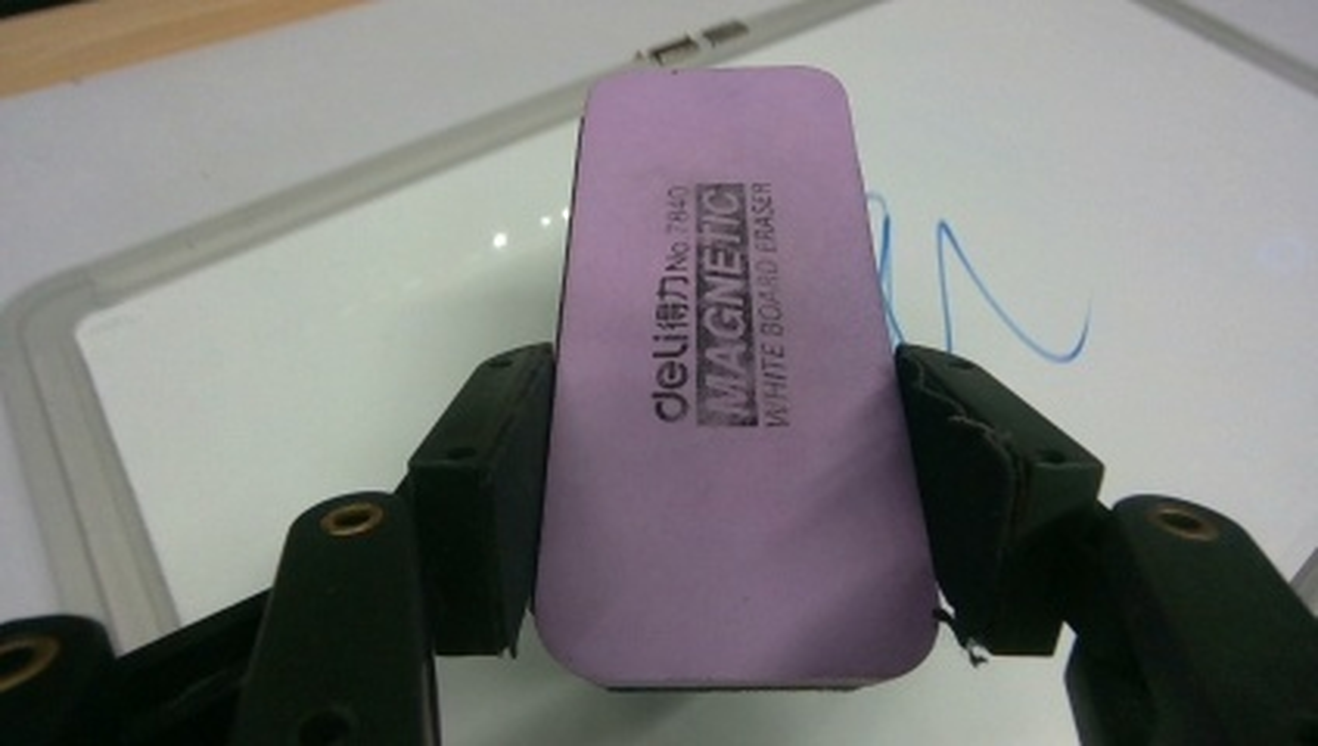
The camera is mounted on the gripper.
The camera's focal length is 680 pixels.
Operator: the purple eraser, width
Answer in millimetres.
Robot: 46 mm or so.
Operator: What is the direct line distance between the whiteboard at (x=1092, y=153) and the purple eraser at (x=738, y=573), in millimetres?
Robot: They're about 243 mm apart.
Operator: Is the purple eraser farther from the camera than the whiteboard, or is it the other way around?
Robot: The whiteboard is further.
